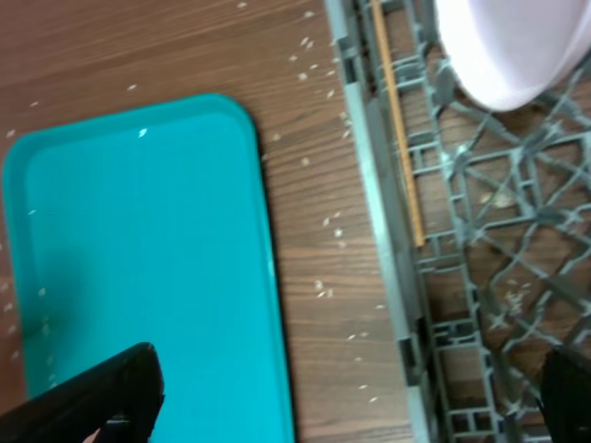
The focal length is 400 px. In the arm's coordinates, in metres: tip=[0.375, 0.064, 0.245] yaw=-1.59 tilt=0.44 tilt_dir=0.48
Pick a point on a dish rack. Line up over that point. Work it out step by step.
Dish rack: at (554, 180)
Going straight down, the gripper lands at: (410, 260)
Gap right in the picture: about 0.104 m
Gap up in the picture: about 0.058 m
Picture right, in the arm's axes = (cos(yaw), sin(yaw)) = (cos(-1.59), sin(-1.59)) = (-0.019, -1.000)
Picture up, in the arm's axes = (-sin(yaw), cos(yaw)) = (1.000, -0.019)
Move = gap right * picture right + gap up * picture up = 0.104 * (-0.019, -1.000) + 0.058 * (1.000, -0.019) = (0.056, -0.105) m
Goal = tip + move = (0.375, 0.064) + (0.056, -0.105) = (0.431, -0.041) m
Length of the move = sqrt(0.056^2 + (-0.105)^2) = 0.119 m
Lined up before the move (within 0.02 m)? 0.119 >= 0.02, so no
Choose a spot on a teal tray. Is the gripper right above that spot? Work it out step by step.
Teal tray: at (136, 202)
Going straight down, the gripper lands at: (410, 260)
Gap right in the picture: about -0.282 m
Gap up in the picture: about 0.039 m
Picture right, in the arm's axes = (cos(yaw), sin(yaw)) = (cos(-1.59), sin(-1.59)) = (-0.019, -1.000)
Picture up, in the arm's axes = (-sin(yaw), cos(yaw)) = (1.000, -0.019)
Move = gap right * picture right + gap up * picture up = -0.282 * (-0.019, -1.000) + 0.039 * (1.000, -0.019) = (0.044, 0.281) m
Goal = tip + move = (0.375, 0.064) + (0.044, 0.281) = (0.419, 0.345) m
Length of the move = sqrt(0.044^2 + 0.281^2) = 0.284 m
Lined up (within 0.02 m)? 0.284 >= 0.02, so no
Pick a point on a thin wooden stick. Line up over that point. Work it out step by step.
Thin wooden stick: at (382, 35)
Going straight down, the gripper lands at: (410, 260)
Gap right in the picture: about -0.028 m
Gap up in the picture: about 0.173 m
Picture right, in the arm's axes = (cos(yaw), sin(yaw)) = (cos(-1.59), sin(-1.59)) = (-0.019, -1.000)
Picture up, in the arm's axes = (-sin(yaw), cos(yaw)) = (1.000, -0.019)
Move = gap right * picture right + gap up * picture up = -0.028 * (-0.019, -1.000) + 0.173 * (1.000, -0.019) = (0.174, 0.025) m
Goal = tip + move = (0.375, 0.064) + (0.174, 0.025) = (0.549, 0.089) m
Length of the move = sqrt(0.174^2 + 0.025^2) = 0.176 m
Lined up before the move (within 0.02 m)? 0.176 >= 0.02, so no
